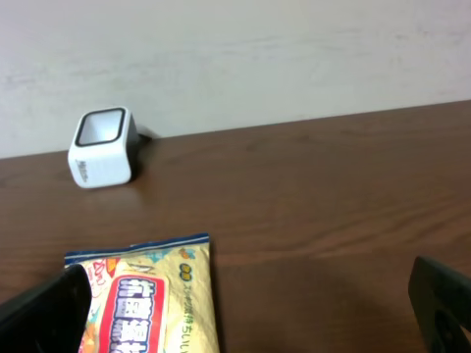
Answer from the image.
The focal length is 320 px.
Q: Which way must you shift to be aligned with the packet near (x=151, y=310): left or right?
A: left
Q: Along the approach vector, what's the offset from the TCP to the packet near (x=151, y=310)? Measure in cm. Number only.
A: 9.9
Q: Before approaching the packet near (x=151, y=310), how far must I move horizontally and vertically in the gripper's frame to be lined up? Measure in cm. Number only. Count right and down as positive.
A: (-6.8, 11.7)
